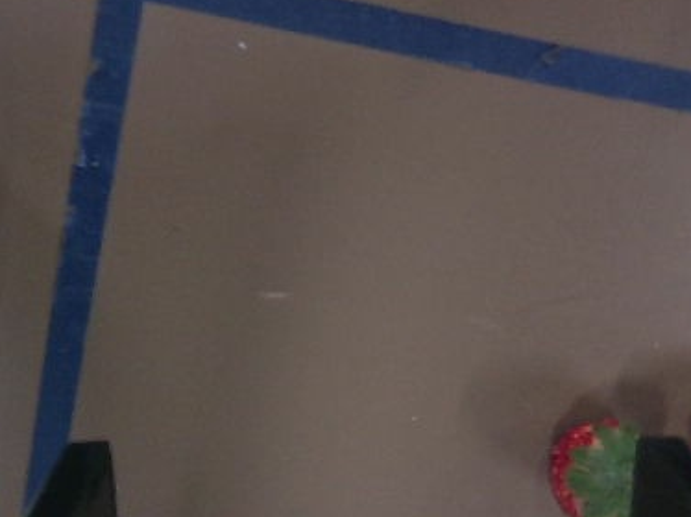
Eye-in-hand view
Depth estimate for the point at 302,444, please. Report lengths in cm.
24.9 centimetres
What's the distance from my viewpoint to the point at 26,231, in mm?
208 millimetres
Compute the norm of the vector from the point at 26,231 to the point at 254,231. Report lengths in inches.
2.2 inches
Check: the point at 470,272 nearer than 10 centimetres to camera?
No
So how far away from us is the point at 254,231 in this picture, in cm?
21.7 centimetres
